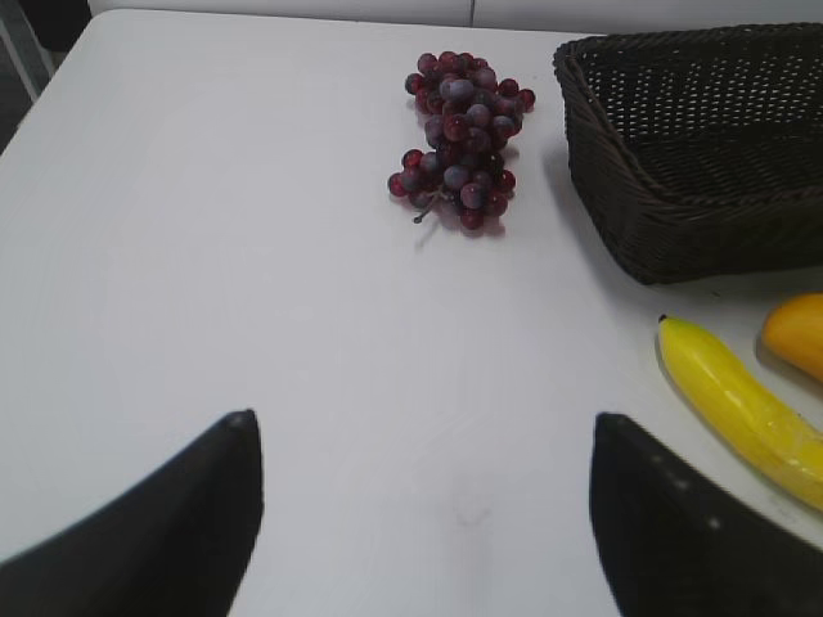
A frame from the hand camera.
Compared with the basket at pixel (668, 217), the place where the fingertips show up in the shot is lower.
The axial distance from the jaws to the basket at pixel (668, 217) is 24.1 centimeters.
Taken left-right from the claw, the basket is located 13.6 centimeters to the right.
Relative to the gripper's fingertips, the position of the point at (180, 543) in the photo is lower.
